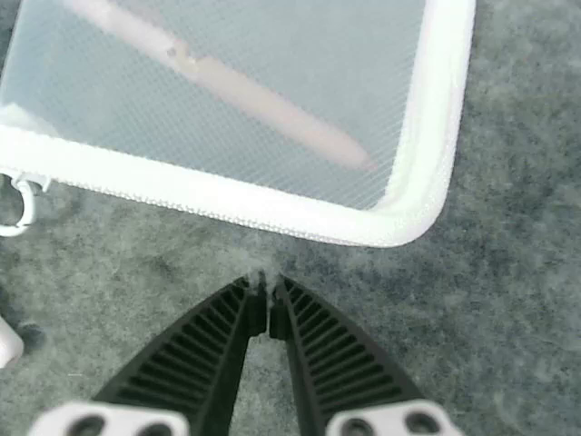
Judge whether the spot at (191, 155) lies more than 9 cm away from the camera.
Yep
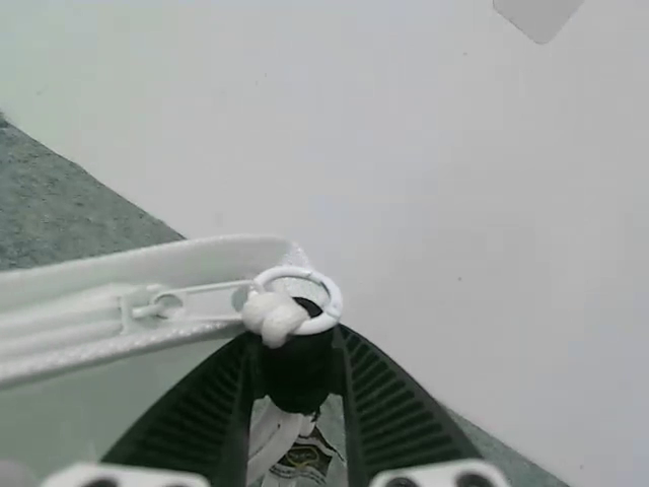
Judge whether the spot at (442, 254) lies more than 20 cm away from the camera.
Yep
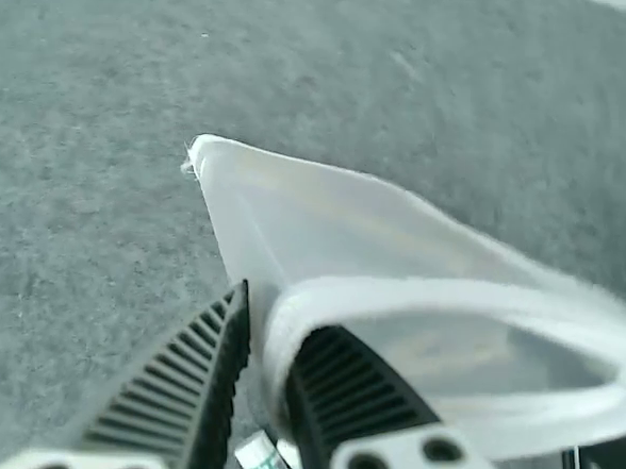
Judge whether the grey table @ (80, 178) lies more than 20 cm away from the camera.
Yep
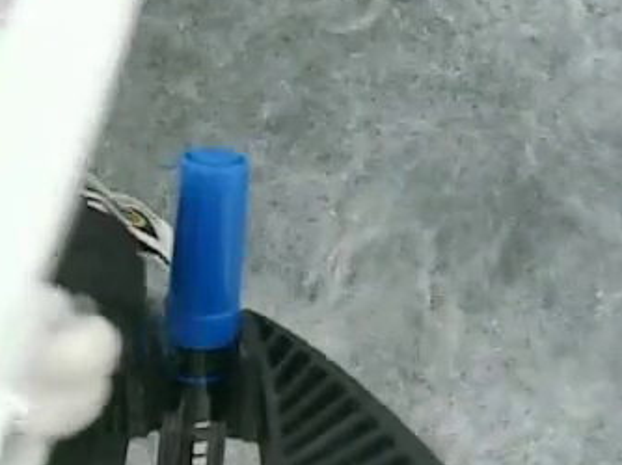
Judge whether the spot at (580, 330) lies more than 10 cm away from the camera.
Yep
